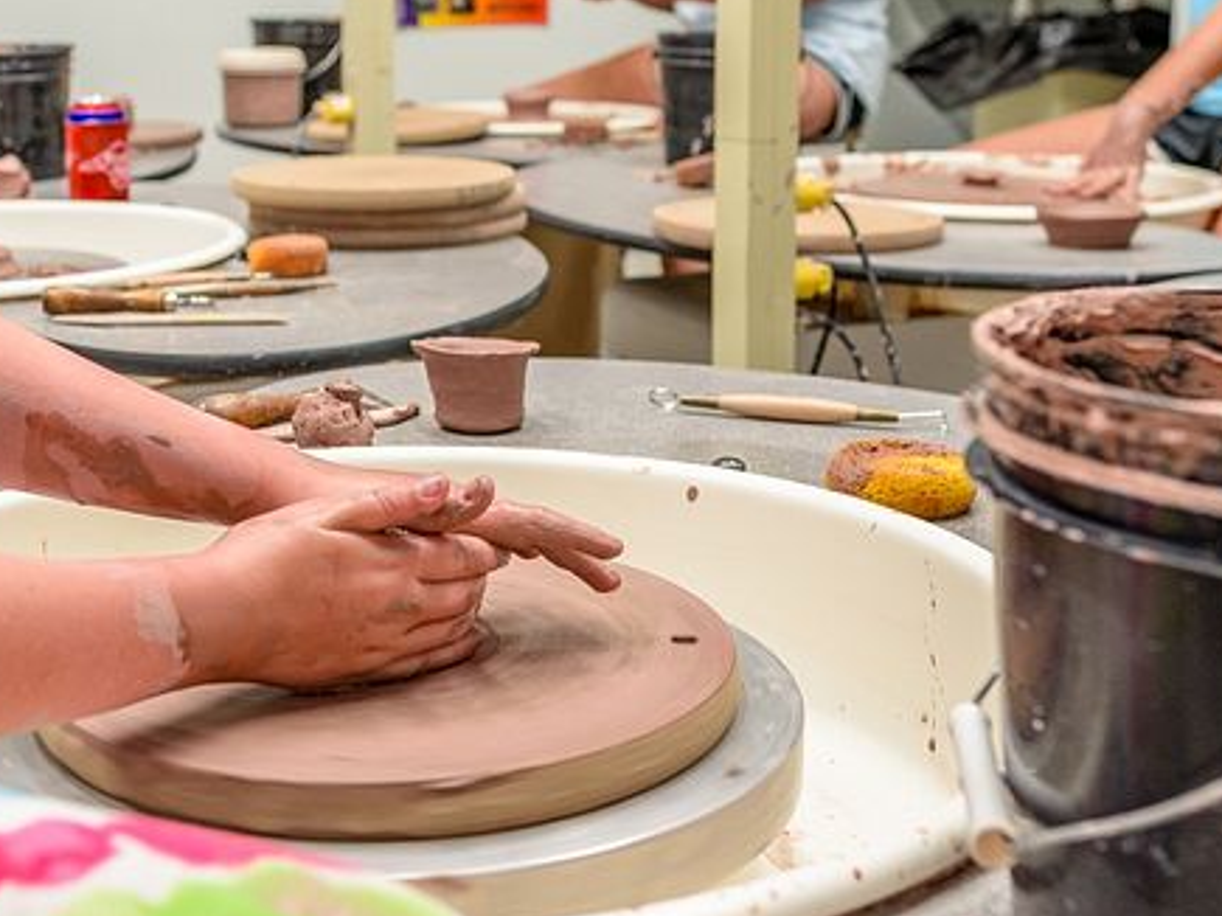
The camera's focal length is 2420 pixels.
### How far back from the lens is the black trash bag?
Roughly 13.7 feet.

